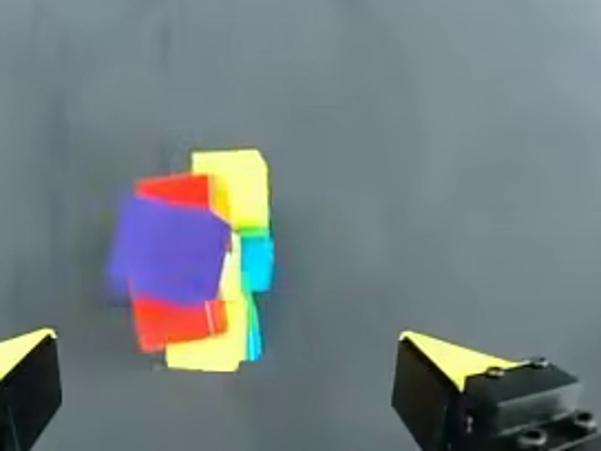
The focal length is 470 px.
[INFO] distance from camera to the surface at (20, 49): 31 centimetres
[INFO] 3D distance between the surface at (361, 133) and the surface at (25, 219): 24 centimetres
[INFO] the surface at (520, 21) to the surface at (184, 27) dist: 25 centimetres
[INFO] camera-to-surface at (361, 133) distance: 29 centimetres
